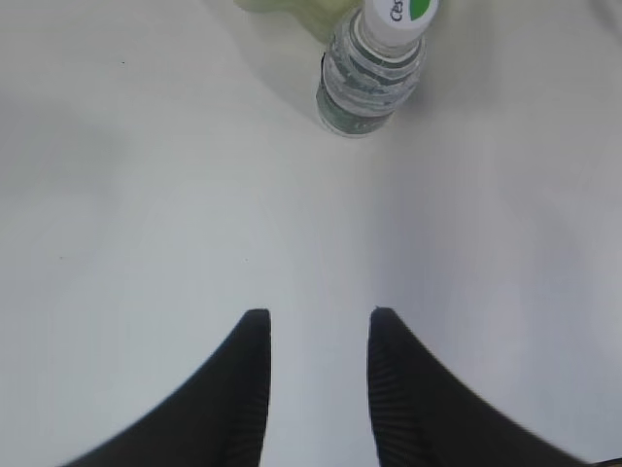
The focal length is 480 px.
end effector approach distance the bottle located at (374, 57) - 17 cm
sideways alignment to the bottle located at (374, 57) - Right by 3 cm
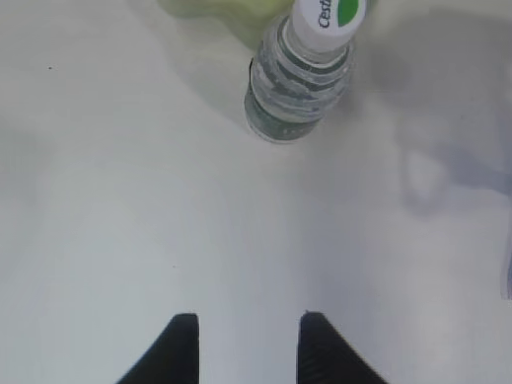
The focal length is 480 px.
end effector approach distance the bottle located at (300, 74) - 17 cm
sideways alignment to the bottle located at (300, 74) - Right by 3 cm
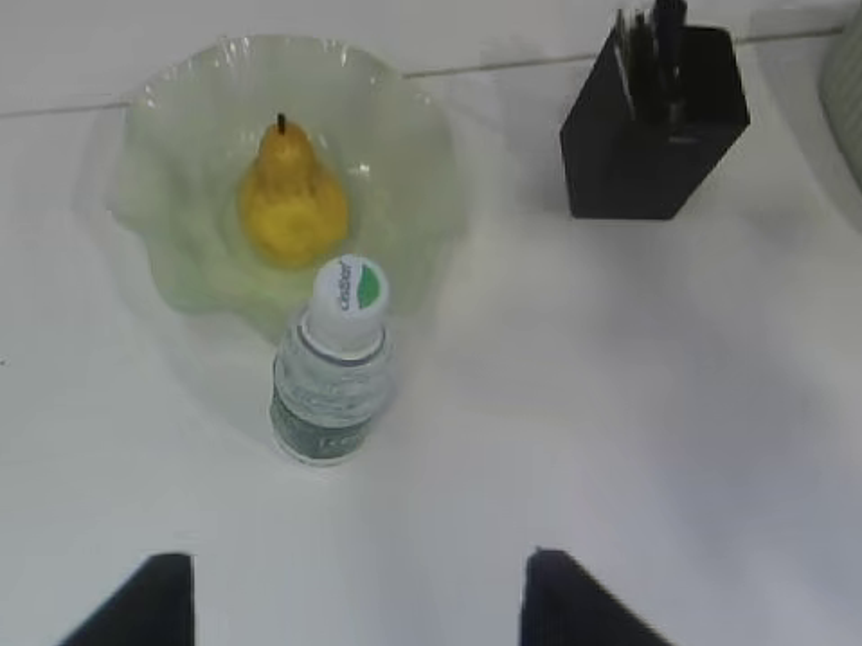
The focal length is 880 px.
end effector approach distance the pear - 43 cm
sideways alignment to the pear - Left by 4 cm
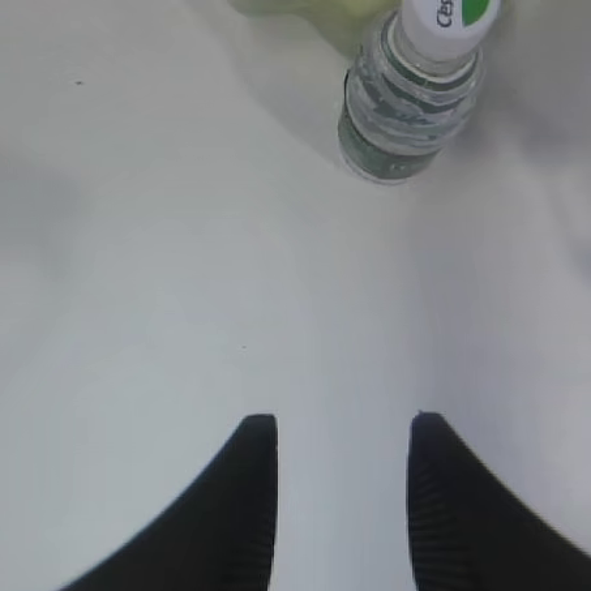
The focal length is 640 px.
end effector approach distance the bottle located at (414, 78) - 17 cm
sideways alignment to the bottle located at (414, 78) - Right by 3 cm
